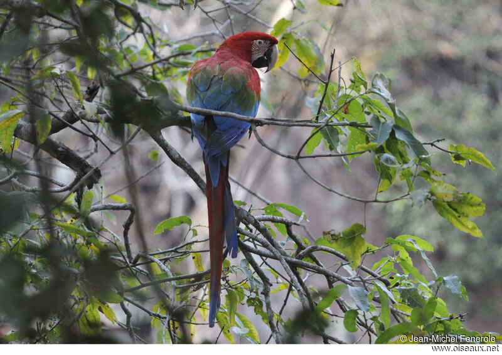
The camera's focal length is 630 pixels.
**Question:** Longest visible extent of the red-and-green macaw (m)? A rough figure will do. Leave out the unit.
**Answer:** 0.9

